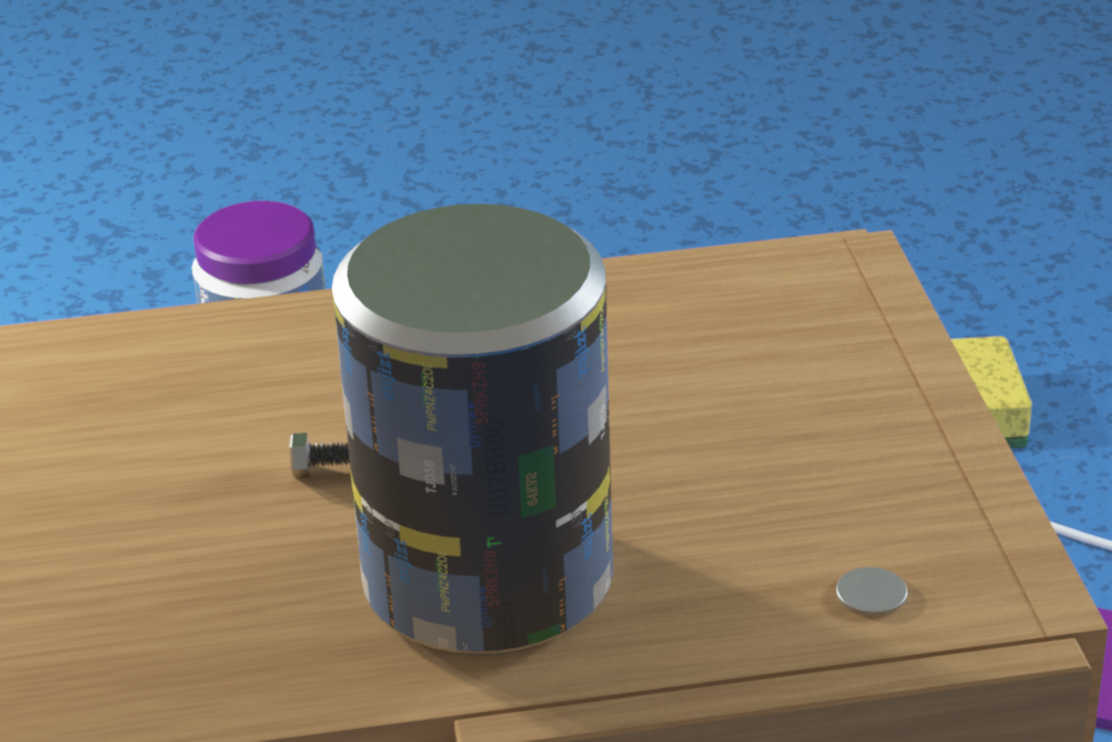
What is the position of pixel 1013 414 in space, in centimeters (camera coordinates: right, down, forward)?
(22.9, 2.2, 118.2)

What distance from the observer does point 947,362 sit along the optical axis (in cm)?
78.4

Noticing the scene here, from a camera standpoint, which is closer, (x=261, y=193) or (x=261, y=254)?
(x=261, y=254)

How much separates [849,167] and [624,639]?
804mm

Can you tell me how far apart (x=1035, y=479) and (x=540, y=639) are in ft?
1.843

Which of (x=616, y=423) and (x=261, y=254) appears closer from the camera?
(x=616, y=423)

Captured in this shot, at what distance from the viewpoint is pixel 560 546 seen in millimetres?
653

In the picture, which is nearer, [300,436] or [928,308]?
[300,436]

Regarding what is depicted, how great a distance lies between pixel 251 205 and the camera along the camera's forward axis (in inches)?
47.15

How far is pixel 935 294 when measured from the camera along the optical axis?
1317 mm

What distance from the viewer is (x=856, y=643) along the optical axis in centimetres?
67.0

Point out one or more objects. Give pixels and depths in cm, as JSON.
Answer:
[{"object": "can", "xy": [478, 425], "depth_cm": 62.1}]

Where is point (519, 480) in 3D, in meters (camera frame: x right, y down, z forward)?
(-0.010, 0.030, 0.634)

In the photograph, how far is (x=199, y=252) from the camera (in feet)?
3.830

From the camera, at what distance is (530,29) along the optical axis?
1607 mm

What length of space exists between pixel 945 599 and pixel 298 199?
808 millimetres

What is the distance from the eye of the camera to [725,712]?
25.53 inches

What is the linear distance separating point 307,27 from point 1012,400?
64.6 centimetres
